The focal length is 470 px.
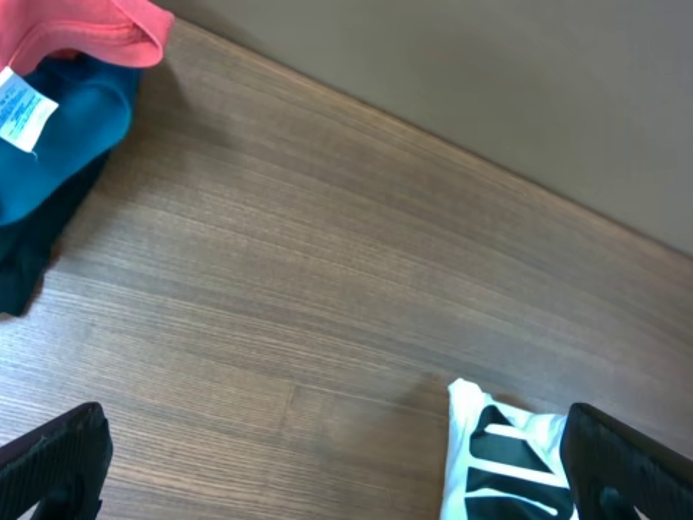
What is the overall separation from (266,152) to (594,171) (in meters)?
0.333

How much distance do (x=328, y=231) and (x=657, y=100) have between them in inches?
11.46

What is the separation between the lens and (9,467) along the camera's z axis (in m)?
0.067

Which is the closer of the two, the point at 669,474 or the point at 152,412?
the point at 669,474

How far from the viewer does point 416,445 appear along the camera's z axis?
0.416 meters

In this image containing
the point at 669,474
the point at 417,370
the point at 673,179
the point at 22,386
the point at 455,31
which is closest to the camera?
the point at 669,474

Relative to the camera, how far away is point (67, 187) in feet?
1.134

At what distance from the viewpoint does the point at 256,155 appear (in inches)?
16.70

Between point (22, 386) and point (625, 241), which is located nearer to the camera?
point (22, 386)

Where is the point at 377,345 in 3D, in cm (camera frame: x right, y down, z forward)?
(2.8, 7.8, 42.5)

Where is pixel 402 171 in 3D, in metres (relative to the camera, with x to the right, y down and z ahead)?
(0.056, -0.090, 0.474)

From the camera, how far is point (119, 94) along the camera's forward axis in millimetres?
289

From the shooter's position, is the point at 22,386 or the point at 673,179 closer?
the point at 22,386

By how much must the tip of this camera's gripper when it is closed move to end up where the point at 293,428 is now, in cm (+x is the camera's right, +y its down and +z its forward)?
(-4.1, 10.4, 28.8)

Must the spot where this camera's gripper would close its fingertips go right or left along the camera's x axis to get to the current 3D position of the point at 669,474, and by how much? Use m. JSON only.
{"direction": "right", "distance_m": 0.048}

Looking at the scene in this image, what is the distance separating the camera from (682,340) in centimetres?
56.1

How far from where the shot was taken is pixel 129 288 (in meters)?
0.363

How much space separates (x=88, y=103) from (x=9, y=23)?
0.203 ft

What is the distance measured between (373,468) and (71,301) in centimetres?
27.7

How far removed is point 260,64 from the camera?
0.446 m

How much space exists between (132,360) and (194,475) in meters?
0.099

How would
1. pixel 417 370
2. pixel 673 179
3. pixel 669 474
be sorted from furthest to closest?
pixel 673 179, pixel 417 370, pixel 669 474

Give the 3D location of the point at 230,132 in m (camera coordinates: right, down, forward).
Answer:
(-0.105, -0.115, 0.420)

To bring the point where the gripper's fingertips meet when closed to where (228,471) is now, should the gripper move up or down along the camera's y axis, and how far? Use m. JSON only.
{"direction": "down", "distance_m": 0.130}

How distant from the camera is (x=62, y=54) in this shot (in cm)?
28.2

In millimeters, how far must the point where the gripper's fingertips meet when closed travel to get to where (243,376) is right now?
301

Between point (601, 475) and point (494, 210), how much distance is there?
446mm
